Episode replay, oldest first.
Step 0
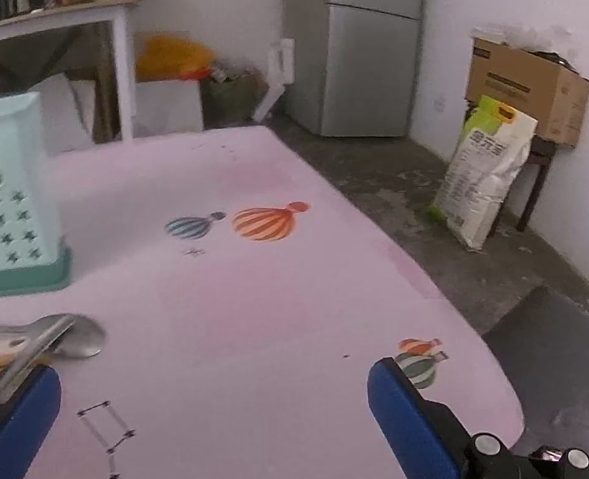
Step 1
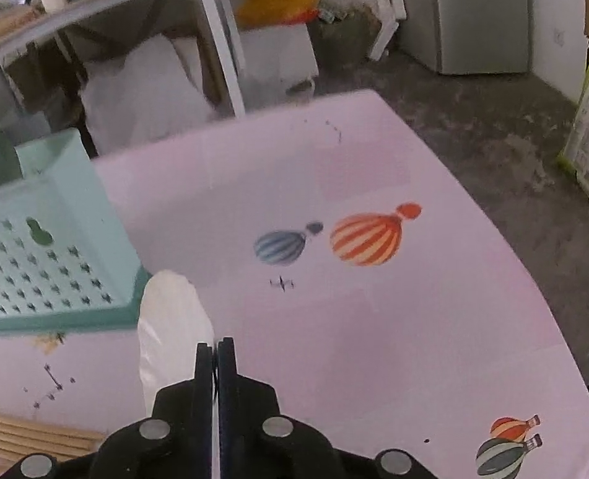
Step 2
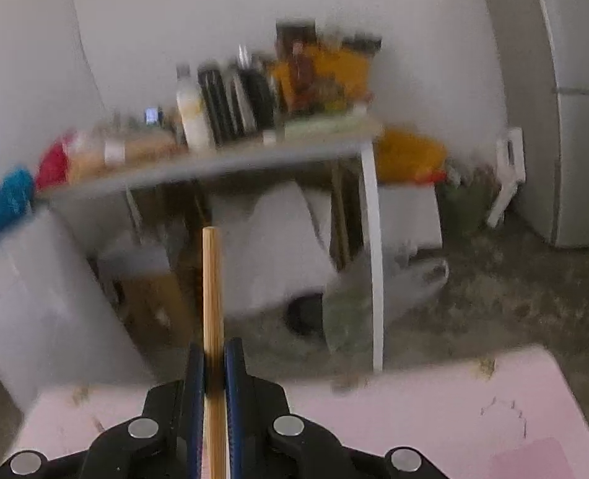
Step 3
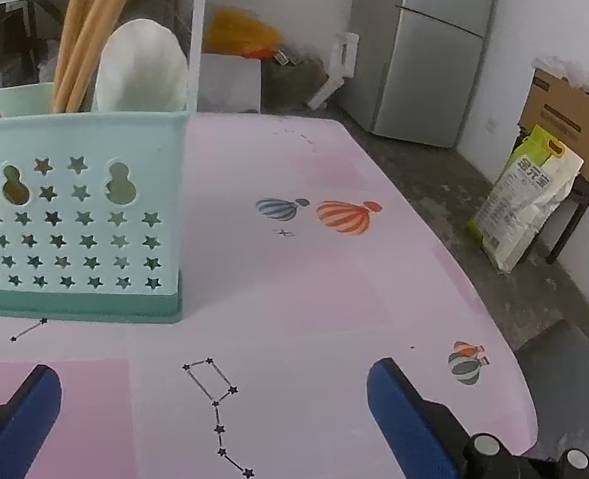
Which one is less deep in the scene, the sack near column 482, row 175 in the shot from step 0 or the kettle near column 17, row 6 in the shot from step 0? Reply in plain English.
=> Looking at the sack near column 482, row 175 in the shot from step 0 and the kettle near column 17, row 6 in the shot from step 0, what sits nearer the lens is the kettle.
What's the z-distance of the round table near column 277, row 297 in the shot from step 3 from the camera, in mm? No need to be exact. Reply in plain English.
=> Relative to the camera, the round table near column 277, row 297 in the shot from step 3 sits at a depth of 286 millimetres.
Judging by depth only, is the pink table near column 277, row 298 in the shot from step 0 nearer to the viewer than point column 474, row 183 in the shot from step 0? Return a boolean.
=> True
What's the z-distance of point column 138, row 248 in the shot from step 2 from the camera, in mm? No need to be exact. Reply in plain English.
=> Seen from the camera, point column 138, row 248 in the shot from step 2 lies at a depth of 1300 millimetres.
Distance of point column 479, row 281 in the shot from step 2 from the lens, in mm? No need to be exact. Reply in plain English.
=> From the lens, point column 479, row 281 in the shot from step 2 is about 1515 millimetres away.
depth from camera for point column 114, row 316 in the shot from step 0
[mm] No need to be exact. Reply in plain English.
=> Point column 114, row 316 in the shot from step 0 is at a depth of 238 millimetres.
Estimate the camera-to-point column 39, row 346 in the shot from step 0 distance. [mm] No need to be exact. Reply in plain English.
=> From the lens, point column 39, row 346 in the shot from step 0 is about 190 millimetres away.
